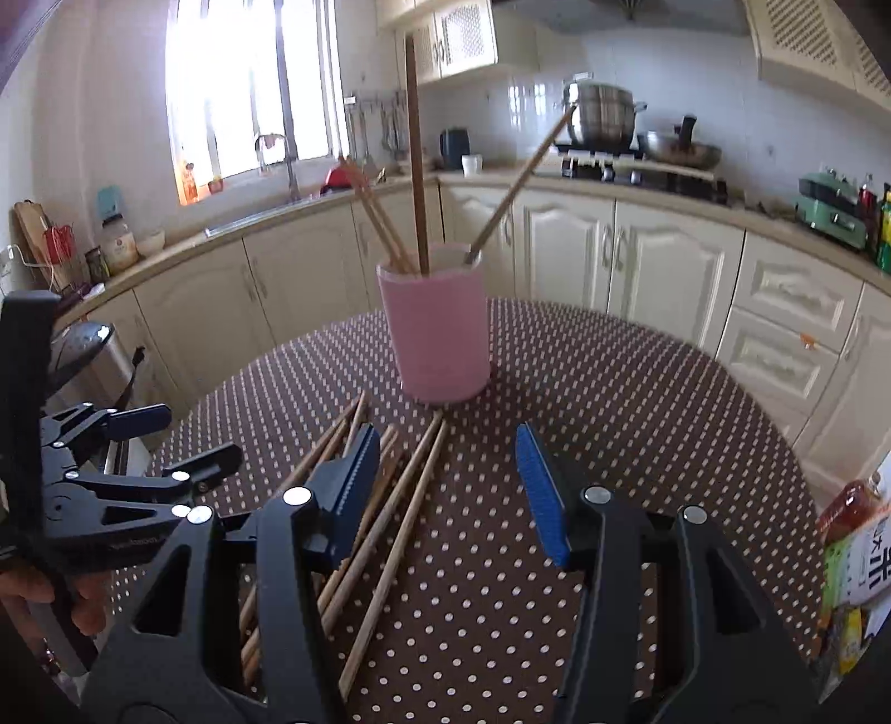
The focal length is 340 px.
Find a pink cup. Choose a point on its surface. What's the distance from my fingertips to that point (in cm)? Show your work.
Where the fingertips would meet: at (452, 441), depth ≈ 12.9 cm
Pink cup: at (437, 315), depth ≈ 26.6 cm
Forward = object depth - fingertip depth = 26.6 - 12.9 = 13.7 cm
Right of the fingertips ≈ -1.0 cm
Down from the fingertips ≈ -6.1 cm
Straight-line distance = √(forward² + right² + down²) = √(13.7² + (-1.0)² + (-6.1)²) = 15.0 cm
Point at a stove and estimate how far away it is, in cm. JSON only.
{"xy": [623, 167], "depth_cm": 101.0}
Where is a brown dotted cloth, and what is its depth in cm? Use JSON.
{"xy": [478, 622], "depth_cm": 15.0}
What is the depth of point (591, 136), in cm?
105.4
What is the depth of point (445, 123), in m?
1.991
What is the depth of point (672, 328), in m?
0.980
